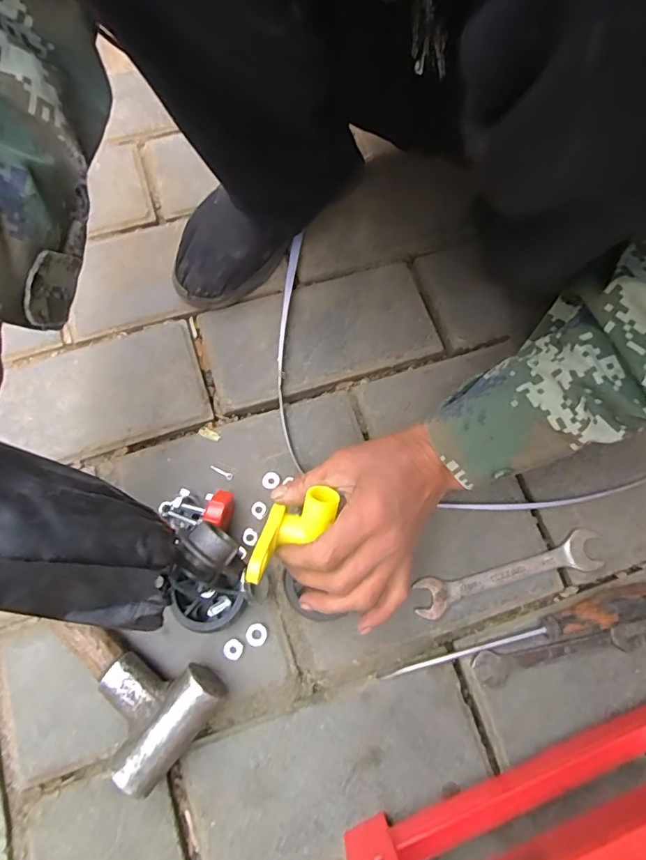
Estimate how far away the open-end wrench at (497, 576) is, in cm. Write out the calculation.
Edge pixels: (415, 608), (587, 554)
Actual size parallel to the image plane ~ 16.0 cm
Size in the image = sqrt((587 - 415)**2 + (608 - 554)**2) = 180 px
Focal length ~ 490 px
Depth = focal length * actual size / size in the image = 490 * 16.0 / 180 = 43.6 cm
